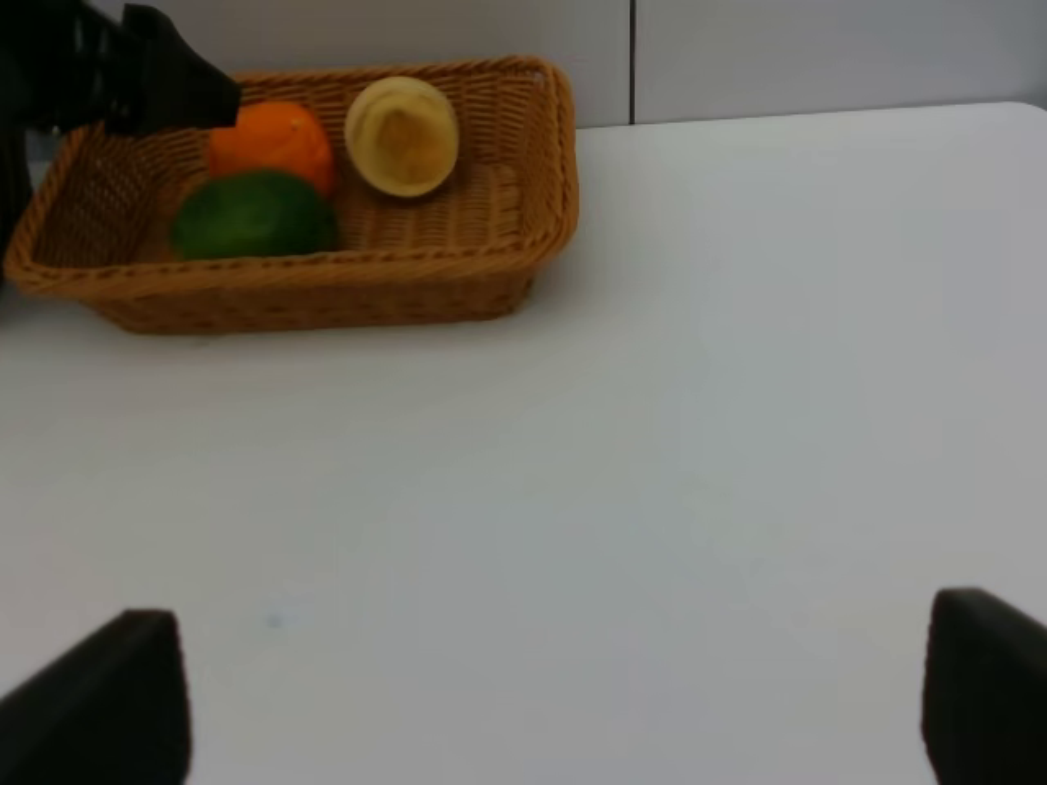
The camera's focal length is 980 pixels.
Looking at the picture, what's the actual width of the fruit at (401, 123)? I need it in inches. Around 2.5 in, I'd say.
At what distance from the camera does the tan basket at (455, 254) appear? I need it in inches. The depth is 18.8 in.
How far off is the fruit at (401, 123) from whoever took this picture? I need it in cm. Approximately 55.7 cm.
